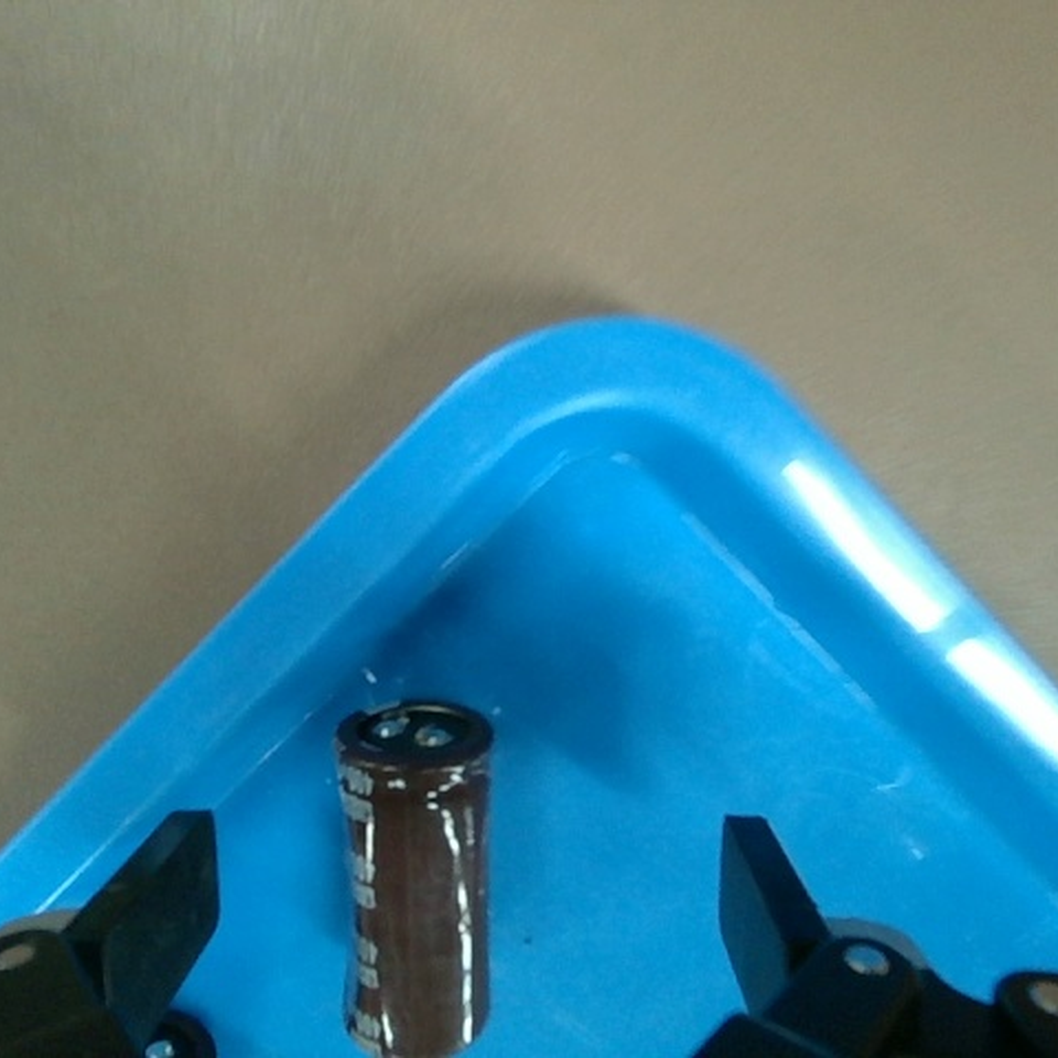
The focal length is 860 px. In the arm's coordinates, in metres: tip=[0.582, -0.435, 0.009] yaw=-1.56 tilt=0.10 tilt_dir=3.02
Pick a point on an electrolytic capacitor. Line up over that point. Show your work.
Electrolytic capacitor: at (415, 871)
Going straight down, the gripper lands at: (469, 861)
Offset right in the picture ~ -0.008 m
Offset up in the picture ~ 0.009 m
Picture right, in the arm's axes = (cos(yaw), sin(yaw)) = (cos(-1.56), sin(-1.56)) = (0.011, -1.000)
Picture up, in the arm's axes = (-sin(yaw), cos(yaw)) = (1.000, 0.011)
Move = offset right * picture right + offset up * picture up = -0.008 * (0.011, -1.000) + 0.009 * (1.000, 0.011) = (0.009, 0.008) m
New position = tip + move = (0.582, -0.435) + (0.009, 0.008) = (0.591, -0.427) m
Length of the move = sqrt(0.009**2 + 0.008**2) = 0.012 m
Already lined up (within 0.02 m)? 0.012 < 0.02, so yes
